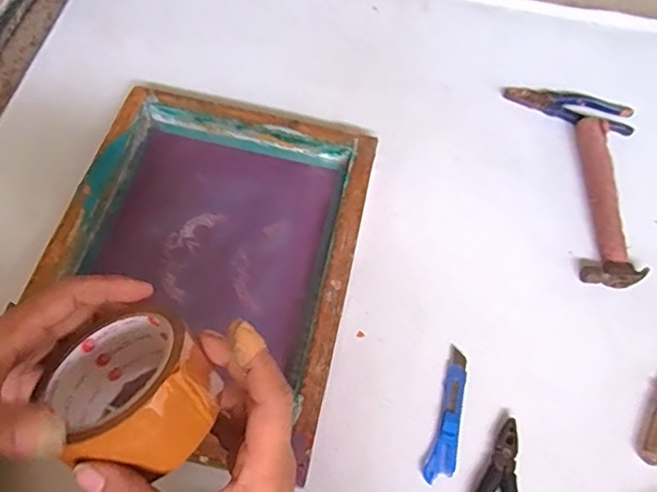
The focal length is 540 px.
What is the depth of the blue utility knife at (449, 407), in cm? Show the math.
Edges: (462, 352), (431, 484)
True span across the view ≈ 15.8 cm
Span in pixels = √((462 − 431)² + (484 − 352)²) = 136 px
Distance = focal length × true span / span in pixels = 540 × 15.8 / 136 = 62.7 cm
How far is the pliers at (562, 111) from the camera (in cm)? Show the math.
Edges: (501, 89), (628, 118)
True span across the view ≈ 20.4 cm
Span in pixels = √((628 − 501)² + (118 − 89)²) = 130 px
Distance = focal length × true span / span in pixels = 540 × 20.4 / 130 = 84.7 cm
